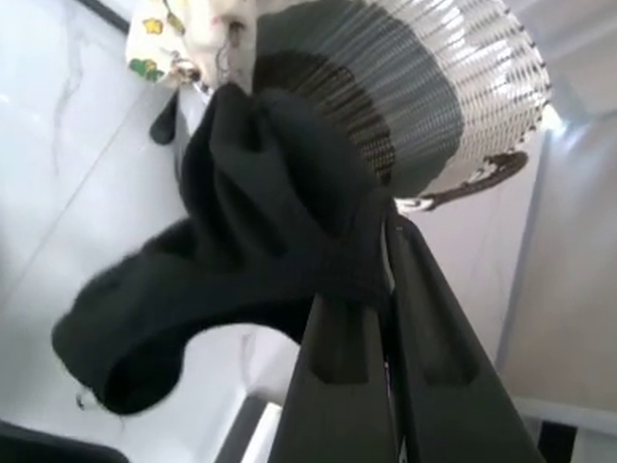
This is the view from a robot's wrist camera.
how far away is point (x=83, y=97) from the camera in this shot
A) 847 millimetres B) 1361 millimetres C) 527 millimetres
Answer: A)
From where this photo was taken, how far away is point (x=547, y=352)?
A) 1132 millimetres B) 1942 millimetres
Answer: A)
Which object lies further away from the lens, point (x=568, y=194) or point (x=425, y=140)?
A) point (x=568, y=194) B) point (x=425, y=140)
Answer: A)
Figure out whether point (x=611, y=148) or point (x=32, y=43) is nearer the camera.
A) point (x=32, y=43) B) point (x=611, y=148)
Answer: A)
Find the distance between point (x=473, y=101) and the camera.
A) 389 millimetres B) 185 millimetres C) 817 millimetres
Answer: C)
